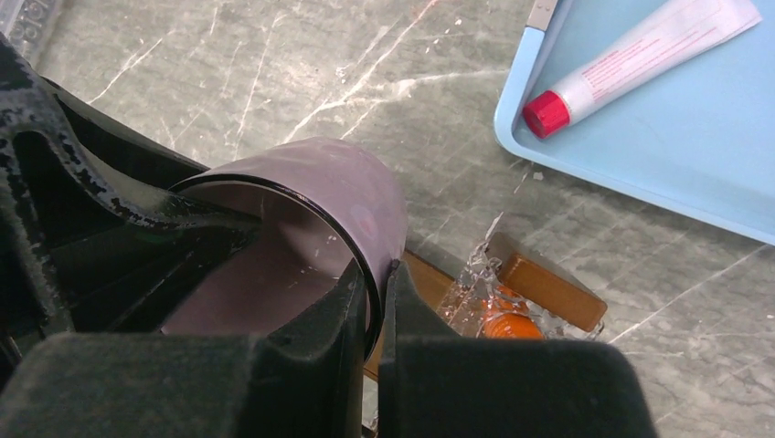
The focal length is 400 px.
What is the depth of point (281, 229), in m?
0.190
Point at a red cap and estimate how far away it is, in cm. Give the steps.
Pixel: (545, 113)
Endpoints: (527, 125), (564, 103)
Apparent size = √((564 - 527)² + (125 - 103)²) = 43 px
Physical size ≈ 2.8 cm
Depth = focal length × physical size / apparent size = 400 × 2.8 / 43 = 26.0 cm
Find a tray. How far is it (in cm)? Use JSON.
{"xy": [674, 146], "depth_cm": 28.1}
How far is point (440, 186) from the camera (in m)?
0.307
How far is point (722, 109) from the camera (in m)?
0.275
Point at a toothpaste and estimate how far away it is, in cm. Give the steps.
Pixel: (690, 25)
Endpoints: (624, 34), (648, 79)
Apparent size = √((648 - 624)² + (79 - 34)²) = 51 px
Physical size ≈ 3.4 cm
Depth = focal length × physical size / apparent size = 400 × 3.4 / 51 = 26.7 cm
